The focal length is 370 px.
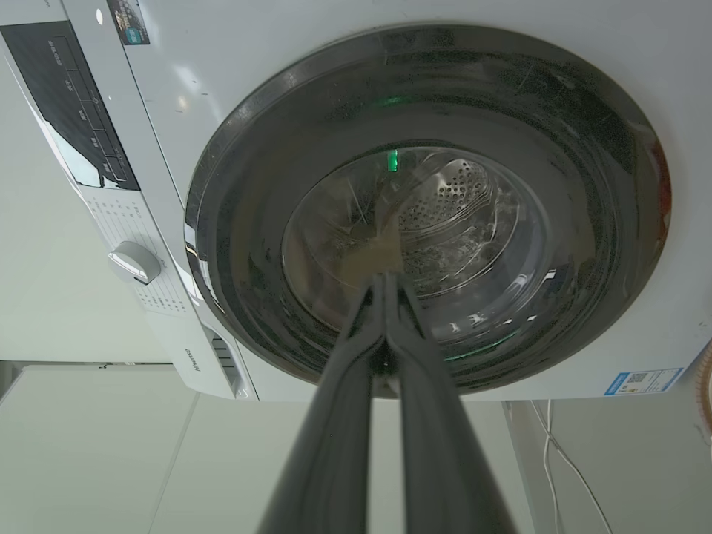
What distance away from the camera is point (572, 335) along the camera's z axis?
0.451 m

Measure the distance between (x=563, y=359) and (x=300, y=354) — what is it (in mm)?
354

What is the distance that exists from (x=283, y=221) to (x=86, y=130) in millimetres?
226

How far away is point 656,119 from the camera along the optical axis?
0.314m

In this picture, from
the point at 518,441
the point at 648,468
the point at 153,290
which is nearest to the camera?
the point at 153,290

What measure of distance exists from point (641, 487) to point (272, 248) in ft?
2.882

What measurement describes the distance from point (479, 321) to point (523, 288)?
3.38 inches

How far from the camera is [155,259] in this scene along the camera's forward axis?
0.474 meters

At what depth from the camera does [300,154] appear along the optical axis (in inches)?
12.49

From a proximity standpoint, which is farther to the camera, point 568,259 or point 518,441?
point 518,441

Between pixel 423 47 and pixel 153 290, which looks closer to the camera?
pixel 423 47

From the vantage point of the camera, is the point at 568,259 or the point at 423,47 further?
the point at 568,259

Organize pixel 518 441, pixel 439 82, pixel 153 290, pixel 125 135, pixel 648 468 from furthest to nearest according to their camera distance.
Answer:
1. pixel 518 441
2. pixel 648 468
3. pixel 153 290
4. pixel 125 135
5. pixel 439 82

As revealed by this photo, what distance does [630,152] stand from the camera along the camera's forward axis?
292mm

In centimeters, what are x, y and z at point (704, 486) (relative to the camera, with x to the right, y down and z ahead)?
(57.2, 36.3, 54.5)

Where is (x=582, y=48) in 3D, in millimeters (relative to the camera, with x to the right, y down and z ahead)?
(185, -179, 281)

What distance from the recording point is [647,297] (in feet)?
1.479

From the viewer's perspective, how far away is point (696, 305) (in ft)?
1.510

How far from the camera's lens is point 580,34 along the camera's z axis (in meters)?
0.275

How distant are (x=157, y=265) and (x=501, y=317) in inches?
17.74

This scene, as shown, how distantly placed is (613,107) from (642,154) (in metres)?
0.052

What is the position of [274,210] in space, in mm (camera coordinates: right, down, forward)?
(-78, -55, 358)

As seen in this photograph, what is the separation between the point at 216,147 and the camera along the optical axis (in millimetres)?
327
